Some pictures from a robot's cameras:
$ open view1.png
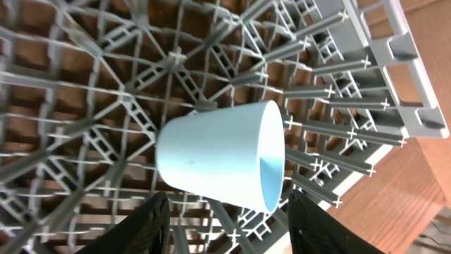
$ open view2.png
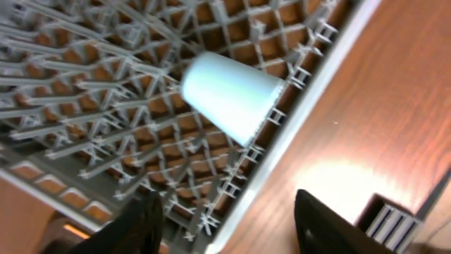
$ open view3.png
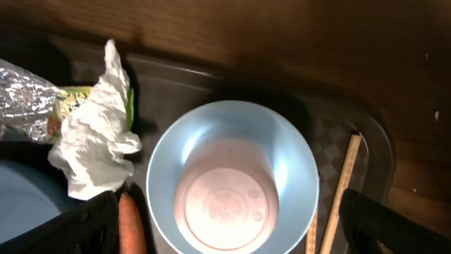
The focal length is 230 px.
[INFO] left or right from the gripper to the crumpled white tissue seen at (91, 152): Left
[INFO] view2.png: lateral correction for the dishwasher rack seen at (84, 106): Left
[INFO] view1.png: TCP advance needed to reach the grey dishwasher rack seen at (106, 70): 16.9 cm
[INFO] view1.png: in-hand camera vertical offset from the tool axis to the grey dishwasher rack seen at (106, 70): Up: 2.4 cm
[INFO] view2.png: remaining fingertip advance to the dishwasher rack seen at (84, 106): 28.2 cm
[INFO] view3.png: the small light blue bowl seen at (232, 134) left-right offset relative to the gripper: Right: 0.6 cm
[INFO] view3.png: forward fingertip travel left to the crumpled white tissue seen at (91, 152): 8.1 cm
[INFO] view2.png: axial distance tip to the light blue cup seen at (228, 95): 12.7 cm
